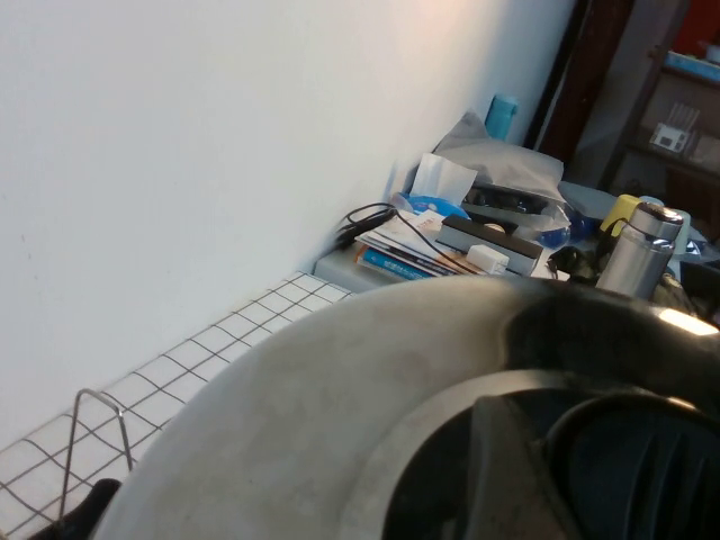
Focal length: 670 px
Tell me if the rack seen at [86, 392] is beyond 30 centimeters from the camera. True or false?

True

depth from camera for the steel flask seen at [636, 249]
[cm]

In this image, the depth of the steel flask seen at [636, 249] is roughly 97.7 centimeters.

What's the distance from my viewpoint to pixel [324, 50], in cm?

Pixel [324, 50] appears at a camera distance of 86.9 centimeters.

